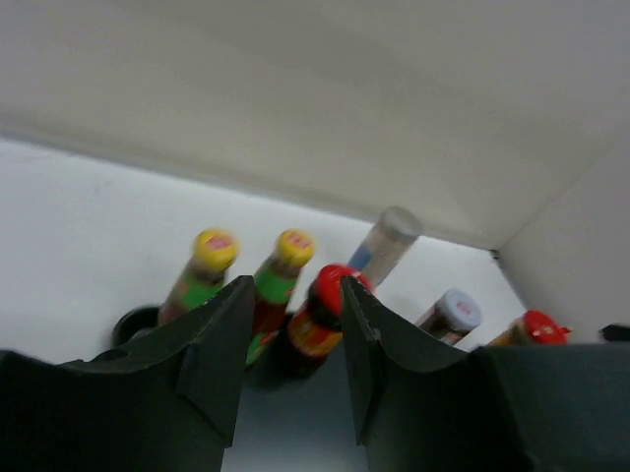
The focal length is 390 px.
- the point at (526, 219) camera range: 87 centimetres
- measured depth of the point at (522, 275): 88 centimetres
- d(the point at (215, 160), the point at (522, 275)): 72 centimetres
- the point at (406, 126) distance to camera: 64 centimetres
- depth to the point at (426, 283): 70 centimetres
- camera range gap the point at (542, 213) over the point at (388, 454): 78 centimetres
